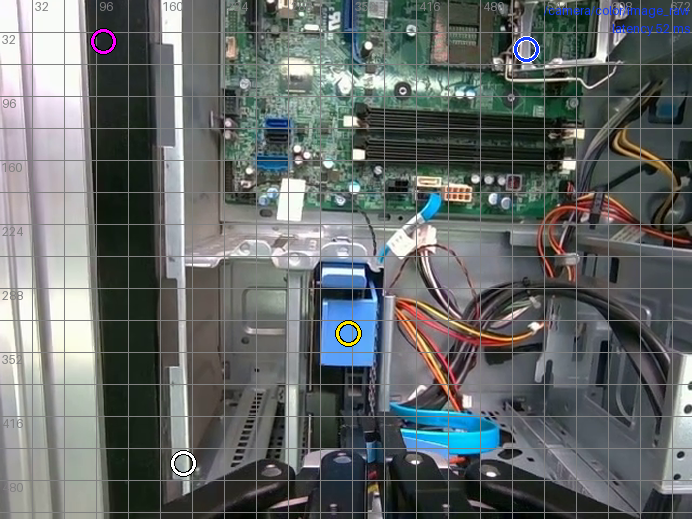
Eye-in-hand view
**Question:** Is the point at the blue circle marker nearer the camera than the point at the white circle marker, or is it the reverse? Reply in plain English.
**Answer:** Comparing the point at the blue circle marker with the point at the white circle marker, the nearer to the camera is the point at the white circle marker.

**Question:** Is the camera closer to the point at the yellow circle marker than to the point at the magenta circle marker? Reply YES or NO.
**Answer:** NO.

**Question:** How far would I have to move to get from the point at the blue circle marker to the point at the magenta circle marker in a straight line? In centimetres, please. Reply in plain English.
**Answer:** The direct distance between the point at the blue circle marker and the point at the magenta circle marker works out to 25.7cm.

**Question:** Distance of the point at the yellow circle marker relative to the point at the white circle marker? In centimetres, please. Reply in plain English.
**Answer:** As the crow flies, the point at the white circle marker to the point at the yellow circle marker is 7.8cm.

